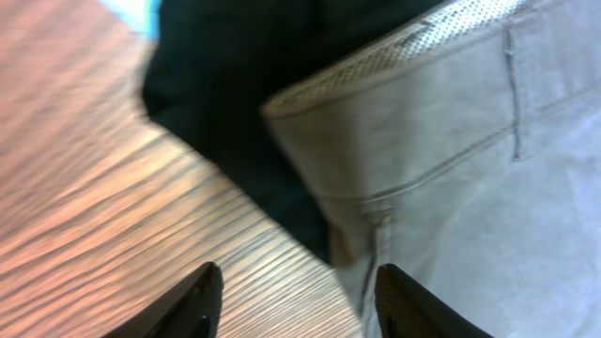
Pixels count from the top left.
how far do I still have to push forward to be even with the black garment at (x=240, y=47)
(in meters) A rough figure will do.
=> About 0.06 meters
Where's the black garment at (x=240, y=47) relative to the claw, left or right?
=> Left
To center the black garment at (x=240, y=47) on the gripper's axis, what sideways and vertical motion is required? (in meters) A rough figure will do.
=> 0.02 meters left, then 0.06 meters up
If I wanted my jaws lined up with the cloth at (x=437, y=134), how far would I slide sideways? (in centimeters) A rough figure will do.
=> 7 centimeters right
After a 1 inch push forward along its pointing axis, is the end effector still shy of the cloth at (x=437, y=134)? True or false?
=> True
